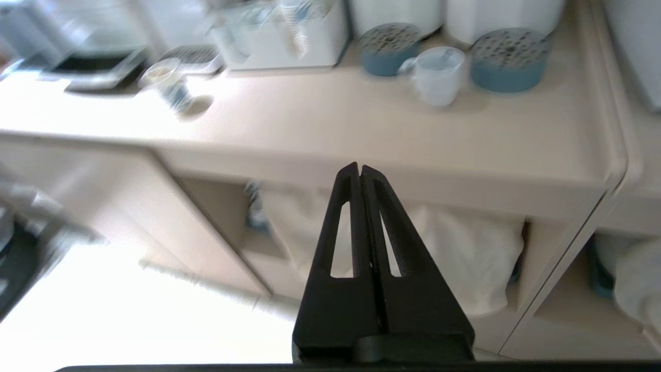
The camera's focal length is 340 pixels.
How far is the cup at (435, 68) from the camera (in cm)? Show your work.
True size ≈ 9.1 cm
Edge pixels: (423, 52), (456, 96)
Size in pixels = √((456 − 423)² + (96 − 52)²) = 55 px
Depth = focal length × true size ÷ size in pixels = 340 × 9.1 ÷ 55 = 56.3 cm
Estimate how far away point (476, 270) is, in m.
0.812
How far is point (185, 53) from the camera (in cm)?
86.4
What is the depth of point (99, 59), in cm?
88.9
